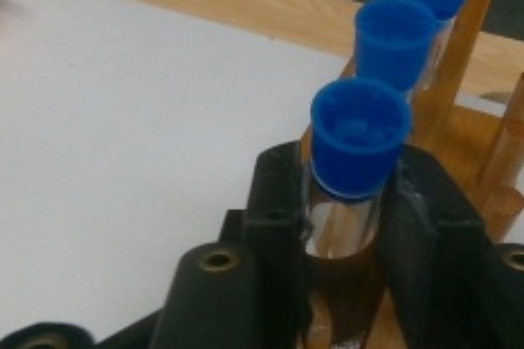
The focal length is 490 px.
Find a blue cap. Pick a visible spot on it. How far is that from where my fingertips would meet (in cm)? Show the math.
Where the fingertips would meet: pixel (332, 187), depth ≈ 11.2 cm
Blue cap: pixel (358, 109), depth ≈ 7.5 cm
Ahead = object depth - fingertip depth = 7.5 - 11.2 = -3.7 cm
Right of the fingertips ≈ 0.1 cm
Down from the fingertips ≈ -1.4 cm
Total distance = sqrt(ahead^2 + right^2 + down^2) = sqrt((-3.7)^2 + 0.1^2 + (-1.4)^2) = 4.0 cm
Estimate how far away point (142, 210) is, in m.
0.224
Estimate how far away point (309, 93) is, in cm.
27.7
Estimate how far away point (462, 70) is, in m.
0.152
